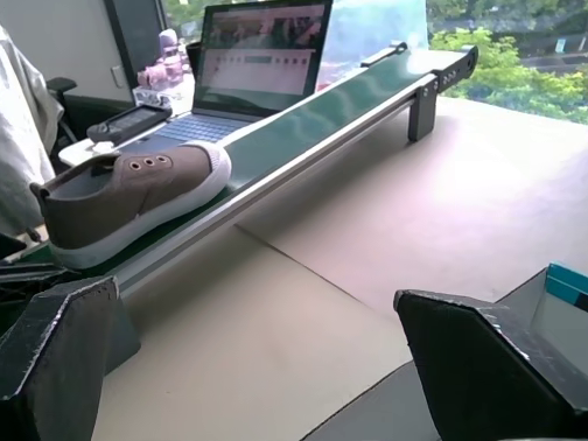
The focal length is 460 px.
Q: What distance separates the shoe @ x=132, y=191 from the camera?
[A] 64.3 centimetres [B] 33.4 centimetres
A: B
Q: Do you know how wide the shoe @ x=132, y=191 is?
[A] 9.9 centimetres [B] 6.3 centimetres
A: B
